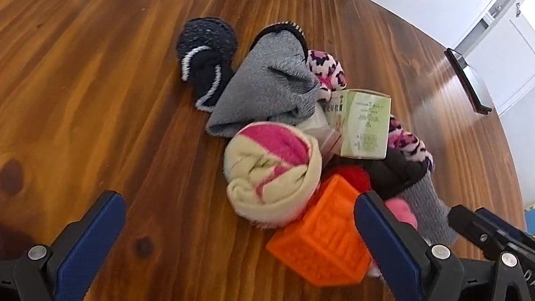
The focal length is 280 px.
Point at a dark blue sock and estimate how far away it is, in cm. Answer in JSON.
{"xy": [206, 52], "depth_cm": 22.2}
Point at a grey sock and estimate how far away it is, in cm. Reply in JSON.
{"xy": [267, 88], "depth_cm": 18.9}
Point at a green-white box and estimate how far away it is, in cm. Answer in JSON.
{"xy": [365, 127], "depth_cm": 20.0}
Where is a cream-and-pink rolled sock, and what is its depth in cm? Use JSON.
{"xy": [272, 175], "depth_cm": 16.2}
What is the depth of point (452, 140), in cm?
32.6
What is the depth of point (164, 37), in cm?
26.7
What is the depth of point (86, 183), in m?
0.17
